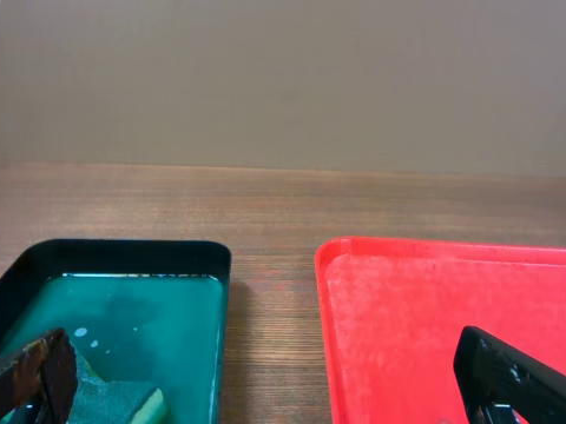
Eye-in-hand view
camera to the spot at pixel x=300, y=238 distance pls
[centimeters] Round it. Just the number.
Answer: 45
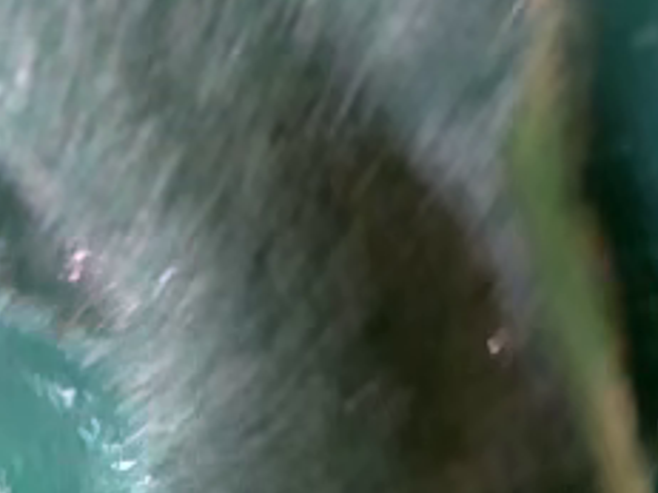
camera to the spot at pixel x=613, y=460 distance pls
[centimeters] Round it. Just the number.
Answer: 9
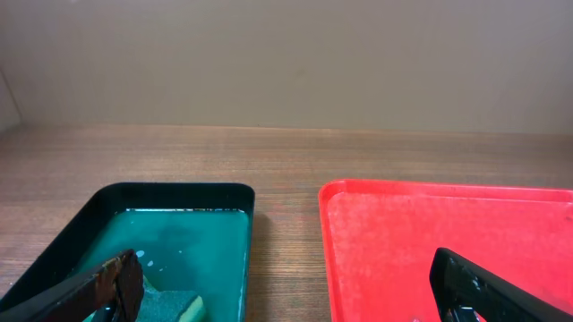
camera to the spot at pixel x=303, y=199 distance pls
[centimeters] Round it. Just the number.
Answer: 41
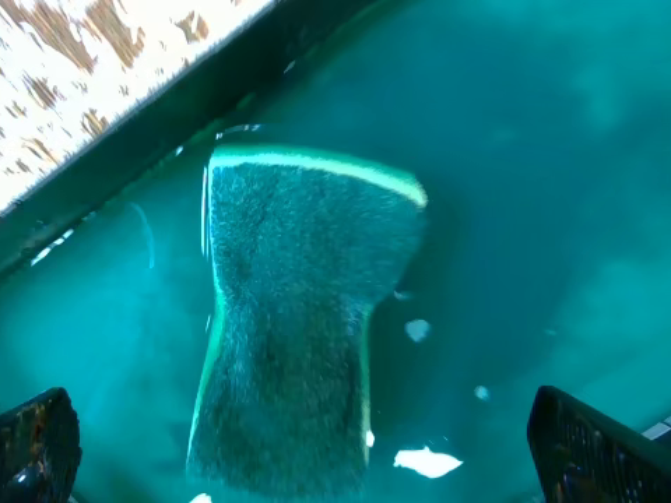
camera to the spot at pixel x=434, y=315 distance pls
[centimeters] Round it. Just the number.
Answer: 15
